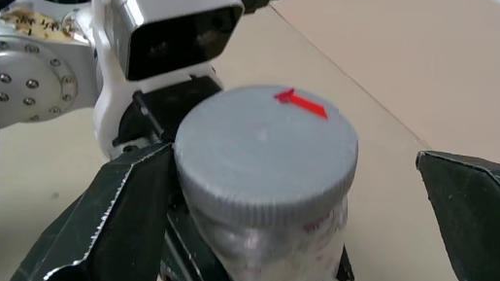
- Planning a pinch grasp on the ribbed grey lid: how wide is it? Tell me briefly.
- Around 1.8 in across.
- How far does the camera sit from the ribbed grey lid? Answer in a sentence.
- That's 3.8 in.
